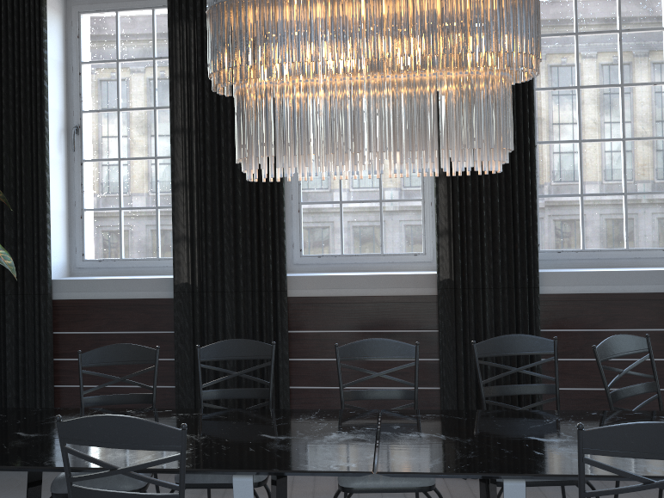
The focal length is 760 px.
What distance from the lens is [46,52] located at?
484 centimetres

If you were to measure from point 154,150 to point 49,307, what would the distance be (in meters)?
1.27

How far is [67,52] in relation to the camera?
5.25 meters

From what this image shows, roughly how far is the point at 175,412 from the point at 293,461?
3.07ft

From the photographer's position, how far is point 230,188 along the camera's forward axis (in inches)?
186

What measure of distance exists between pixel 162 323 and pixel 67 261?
94cm

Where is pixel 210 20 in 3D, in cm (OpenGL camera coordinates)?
(-46, 87, -285)

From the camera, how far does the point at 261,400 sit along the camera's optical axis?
475 cm

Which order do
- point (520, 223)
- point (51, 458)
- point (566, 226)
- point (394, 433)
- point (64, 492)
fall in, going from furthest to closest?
1. point (566, 226)
2. point (520, 223)
3. point (64, 492)
4. point (394, 433)
5. point (51, 458)

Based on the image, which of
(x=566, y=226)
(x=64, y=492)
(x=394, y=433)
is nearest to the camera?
(x=394, y=433)

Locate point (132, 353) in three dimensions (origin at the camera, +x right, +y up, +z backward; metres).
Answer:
(-0.98, -0.51, -3.71)

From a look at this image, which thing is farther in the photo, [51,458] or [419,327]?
[419,327]

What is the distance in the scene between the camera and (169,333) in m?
4.86

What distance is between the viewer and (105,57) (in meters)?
5.24

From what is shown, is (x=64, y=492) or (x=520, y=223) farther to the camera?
(x=520, y=223)

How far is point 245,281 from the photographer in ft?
15.6

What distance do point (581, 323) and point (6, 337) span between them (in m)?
3.58

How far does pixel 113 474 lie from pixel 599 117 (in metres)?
3.86

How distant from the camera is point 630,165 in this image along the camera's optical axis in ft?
16.1

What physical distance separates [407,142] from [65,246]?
3.27 metres

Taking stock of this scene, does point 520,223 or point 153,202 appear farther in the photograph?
point 153,202

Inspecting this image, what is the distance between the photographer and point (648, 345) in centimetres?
380

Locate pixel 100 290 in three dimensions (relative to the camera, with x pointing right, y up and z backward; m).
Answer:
(-1.51, -0.27, -4.90)
